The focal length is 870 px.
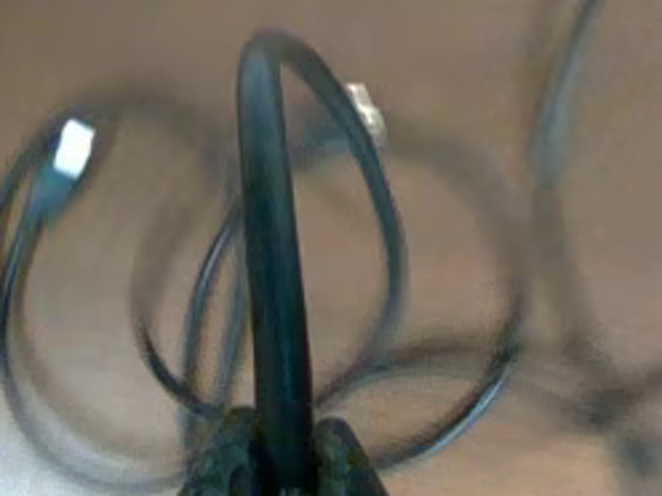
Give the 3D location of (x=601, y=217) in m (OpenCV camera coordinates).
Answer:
(0.108, -0.013, 0.350)

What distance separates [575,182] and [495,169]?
1.28 inches

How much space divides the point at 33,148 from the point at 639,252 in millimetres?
293

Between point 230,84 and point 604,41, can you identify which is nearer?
point 604,41

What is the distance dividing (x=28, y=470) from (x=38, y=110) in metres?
0.179

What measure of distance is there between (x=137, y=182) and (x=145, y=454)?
0.128m

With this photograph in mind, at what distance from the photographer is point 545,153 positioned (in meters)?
0.357

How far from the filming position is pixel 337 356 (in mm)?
383

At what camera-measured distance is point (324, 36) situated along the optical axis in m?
0.389

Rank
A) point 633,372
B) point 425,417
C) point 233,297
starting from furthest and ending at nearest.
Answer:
point 233,297 > point 425,417 > point 633,372

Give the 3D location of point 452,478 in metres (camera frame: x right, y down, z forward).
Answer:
(0.049, 0.093, 0.367)

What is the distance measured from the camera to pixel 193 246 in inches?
16.02

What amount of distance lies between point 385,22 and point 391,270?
110 millimetres

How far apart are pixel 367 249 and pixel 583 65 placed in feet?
0.390

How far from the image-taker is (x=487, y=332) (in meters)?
0.364

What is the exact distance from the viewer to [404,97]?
37.7 cm

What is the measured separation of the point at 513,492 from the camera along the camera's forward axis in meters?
0.360

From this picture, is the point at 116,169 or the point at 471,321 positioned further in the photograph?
the point at 116,169

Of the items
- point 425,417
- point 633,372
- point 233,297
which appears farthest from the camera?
point 233,297

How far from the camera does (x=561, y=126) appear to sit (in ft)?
1.167

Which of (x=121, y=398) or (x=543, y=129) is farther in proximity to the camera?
(x=121, y=398)

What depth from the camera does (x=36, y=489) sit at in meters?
0.430

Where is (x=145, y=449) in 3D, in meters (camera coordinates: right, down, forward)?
(-0.087, 0.093, 0.412)
